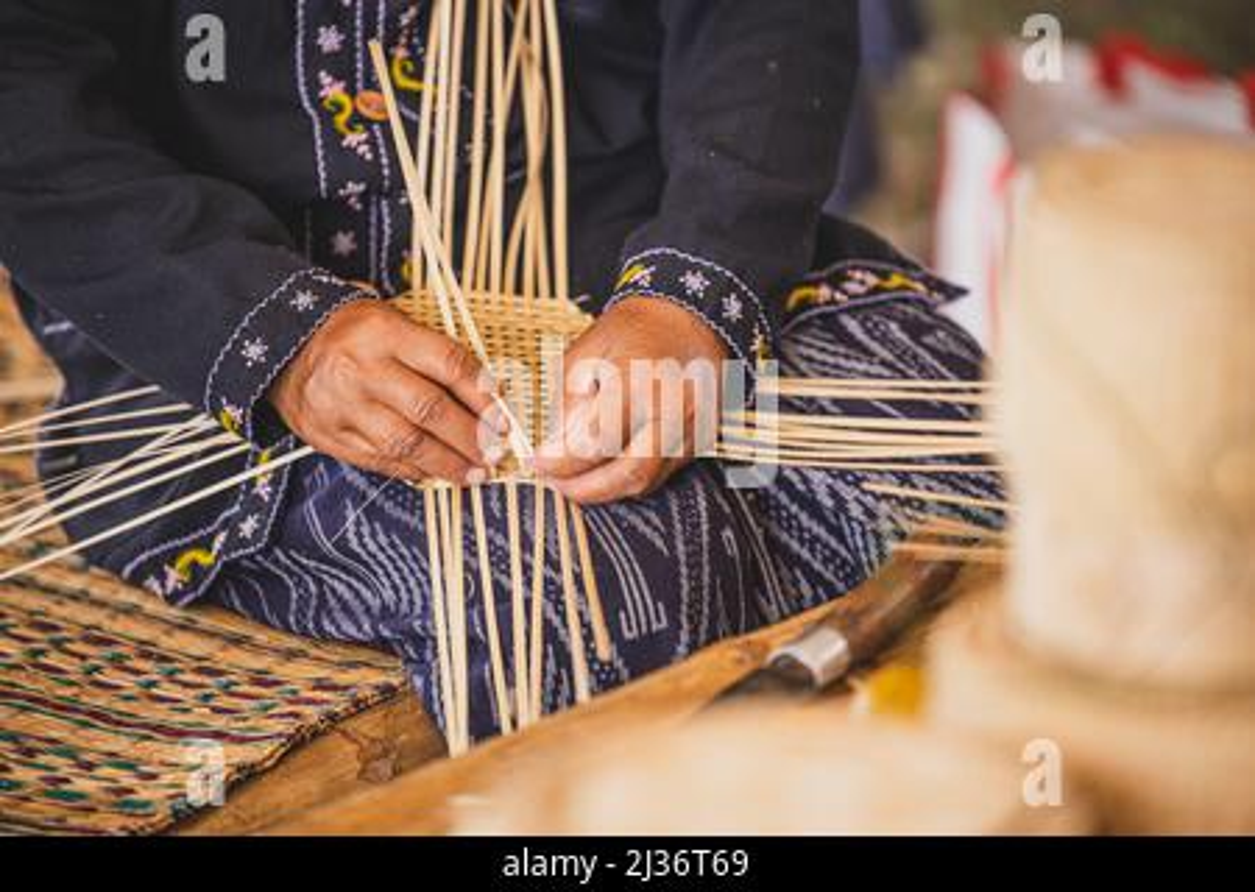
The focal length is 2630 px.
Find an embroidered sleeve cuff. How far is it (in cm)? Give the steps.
Pixel: (271, 352)
Edge pixels: (221, 425), (324, 274)
Size in the image = sqrt((324 - 221)^2 + (425 - 274)^2) = 183 px
Actual size ≈ 11.5 cm
Depth = focal length * actual size / size in the image = 2630 * 11.5 / 183 = 165.3 cm
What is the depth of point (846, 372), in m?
1.750
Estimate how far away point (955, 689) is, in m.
1.219
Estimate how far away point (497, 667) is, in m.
1.559
